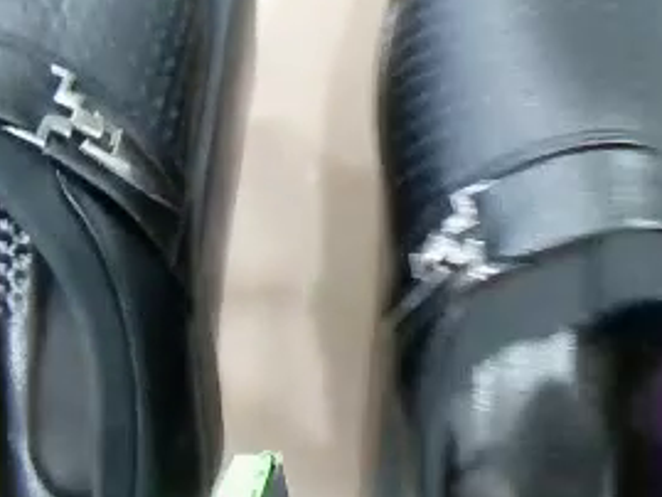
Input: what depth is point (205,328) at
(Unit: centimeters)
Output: Around 25.8 centimeters.
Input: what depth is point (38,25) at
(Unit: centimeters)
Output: Around 20.2 centimeters.
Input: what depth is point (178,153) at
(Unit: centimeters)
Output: Around 22.2 centimeters.
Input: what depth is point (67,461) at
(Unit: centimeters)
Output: Around 24.5 centimeters.
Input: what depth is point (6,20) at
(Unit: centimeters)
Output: Around 19.8 centimeters.
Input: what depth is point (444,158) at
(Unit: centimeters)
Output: Around 20.9 centimeters.
